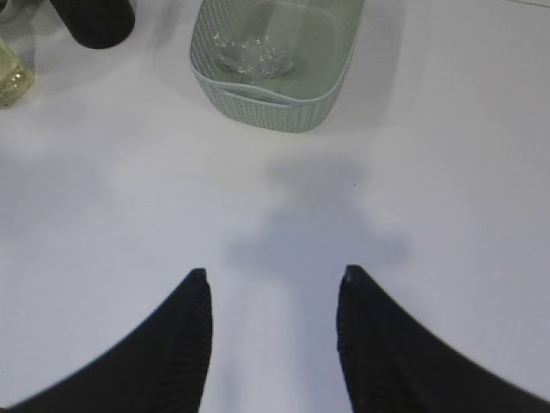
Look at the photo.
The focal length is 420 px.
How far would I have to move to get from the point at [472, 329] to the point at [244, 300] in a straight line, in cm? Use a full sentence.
The straight-line distance between the point at [472, 329] and the point at [244, 300] is 21.5 centimeters.
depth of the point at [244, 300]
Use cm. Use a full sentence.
The point at [244, 300] is at a depth of 40.8 centimeters.
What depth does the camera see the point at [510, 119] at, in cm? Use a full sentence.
From the lens, the point at [510, 119] is about 47.5 centimeters away.
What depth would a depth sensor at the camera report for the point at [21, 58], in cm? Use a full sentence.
Relative to the camera, the point at [21, 58] sits at a depth of 50.6 centimeters.
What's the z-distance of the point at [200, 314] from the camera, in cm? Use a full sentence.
The z-distance from the camera to the point at [200, 314] is 10.2 centimeters.
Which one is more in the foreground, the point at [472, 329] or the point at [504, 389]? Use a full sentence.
Looking at the point at [472, 329] and the point at [504, 389], the camera sits closer to the point at [504, 389].
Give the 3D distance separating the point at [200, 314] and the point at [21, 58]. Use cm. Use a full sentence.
A straight line from the point at [200, 314] to the point at [21, 58] would be 52.9 centimeters long.
